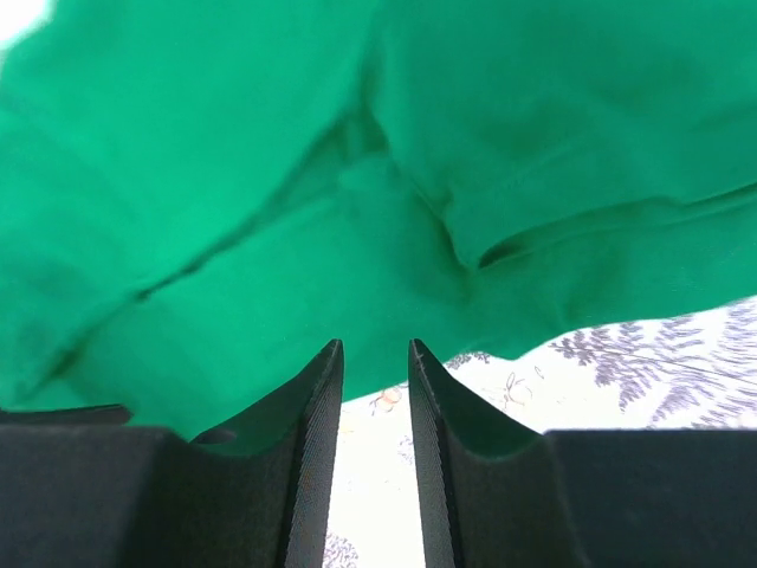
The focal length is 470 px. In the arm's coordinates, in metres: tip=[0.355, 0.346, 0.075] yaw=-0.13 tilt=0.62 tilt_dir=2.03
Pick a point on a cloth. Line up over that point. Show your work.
Cloth: pixel (243, 184)
Where the gripper would land: (422, 293)
Error right in the image ≈ -0.081 m
Error up in the image ≈ 0.042 m
Image right, in the arm's axes = (cos(yaw), sin(yaw)) = (cos(-0.13), sin(-0.13)) = (0.992, -0.130)
Image up, in the arm's axes = (-sin(yaw), cos(yaw)) = (0.130, 0.992)
Move = error right · image right + error up · image up = -0.081 · (0.992, -0.130) + 0.042 · (0.130, 0.992) = (-0.075, 0.052) m
Target = tip + move = (0.355, 0.346) + (-0.075, 0.052) = (0.280, 0.398) m
Distance to move = √((-0.075)² + 0.052²) = 0.091 m
Lined up already (within 0.02 m)? 0.091 ≥ 0.02, so no
